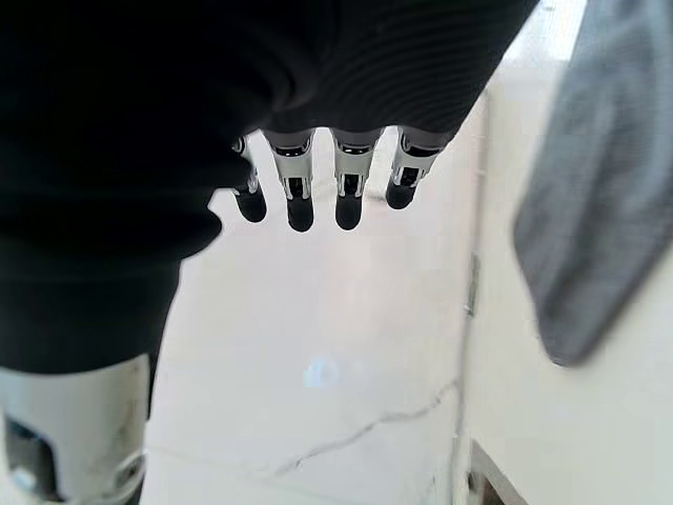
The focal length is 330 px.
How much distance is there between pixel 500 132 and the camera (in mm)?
537

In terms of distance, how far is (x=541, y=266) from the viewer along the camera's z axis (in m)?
0.297

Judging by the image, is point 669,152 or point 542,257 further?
point 542,257

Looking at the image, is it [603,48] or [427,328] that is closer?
[603,48]

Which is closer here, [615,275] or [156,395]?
[615,275]

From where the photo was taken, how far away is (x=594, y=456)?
0.200 meters

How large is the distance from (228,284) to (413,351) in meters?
0.379

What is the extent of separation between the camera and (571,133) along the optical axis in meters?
0.275

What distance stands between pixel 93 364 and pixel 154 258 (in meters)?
0.021

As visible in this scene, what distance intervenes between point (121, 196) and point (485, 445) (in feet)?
1.542

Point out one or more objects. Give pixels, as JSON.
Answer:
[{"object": "grey cloth", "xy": [594, 189]}]

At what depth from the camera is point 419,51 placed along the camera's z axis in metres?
0.067

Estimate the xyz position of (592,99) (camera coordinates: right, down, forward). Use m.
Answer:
(0.204, -0.130, 0.247)

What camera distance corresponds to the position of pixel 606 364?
0.664 feet

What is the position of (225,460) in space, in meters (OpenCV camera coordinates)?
(-0.178, 0.350, 0.615)

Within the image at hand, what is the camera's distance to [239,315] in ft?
2.146

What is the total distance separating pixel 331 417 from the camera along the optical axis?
0.597m

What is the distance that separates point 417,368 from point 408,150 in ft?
1.713
